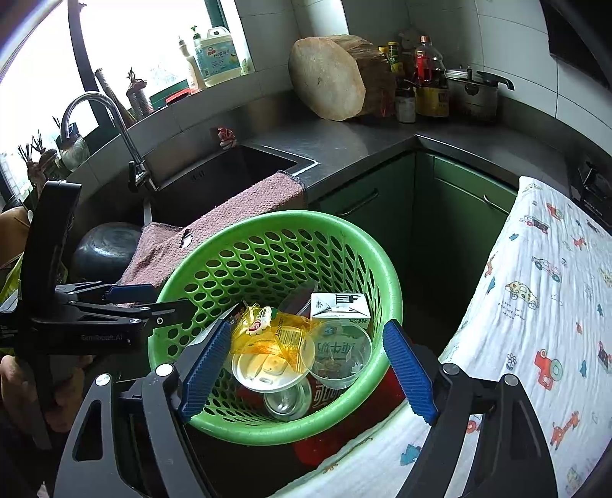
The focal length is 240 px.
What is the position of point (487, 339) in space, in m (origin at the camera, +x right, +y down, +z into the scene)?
(0.159, 0.068, 0.152)

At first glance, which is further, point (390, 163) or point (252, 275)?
point (390, 163)

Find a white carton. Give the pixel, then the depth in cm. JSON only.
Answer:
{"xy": [338, 304], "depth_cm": 25.6}

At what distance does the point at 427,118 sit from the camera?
0.576 meters

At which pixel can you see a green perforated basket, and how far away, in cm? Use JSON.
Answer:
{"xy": [275, 218], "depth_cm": 30.4}

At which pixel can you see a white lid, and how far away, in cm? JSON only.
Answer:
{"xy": [263, 370], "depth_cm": 23.8}

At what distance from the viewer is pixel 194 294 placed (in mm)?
291

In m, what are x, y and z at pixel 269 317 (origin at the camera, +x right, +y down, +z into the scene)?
(-0.034, 0.053, 0.214)

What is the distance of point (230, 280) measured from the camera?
33.6 cm

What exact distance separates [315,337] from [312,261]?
0.132 meters

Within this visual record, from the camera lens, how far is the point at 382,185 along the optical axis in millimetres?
519

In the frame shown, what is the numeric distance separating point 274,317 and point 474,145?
1.982 ft

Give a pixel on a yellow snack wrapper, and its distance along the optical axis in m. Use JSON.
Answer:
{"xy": [267, 329], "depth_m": 0.212}

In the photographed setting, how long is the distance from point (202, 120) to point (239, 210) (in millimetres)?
505

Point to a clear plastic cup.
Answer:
[340,356]

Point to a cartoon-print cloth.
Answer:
[536,306]

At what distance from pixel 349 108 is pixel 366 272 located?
548 mm

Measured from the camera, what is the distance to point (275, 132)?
67.5 centimetres

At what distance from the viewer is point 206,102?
0.600m

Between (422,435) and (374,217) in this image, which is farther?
(374,217)

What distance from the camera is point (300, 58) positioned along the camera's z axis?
0.561 metres

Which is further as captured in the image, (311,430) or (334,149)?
(334,149)

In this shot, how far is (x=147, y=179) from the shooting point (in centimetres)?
55.1
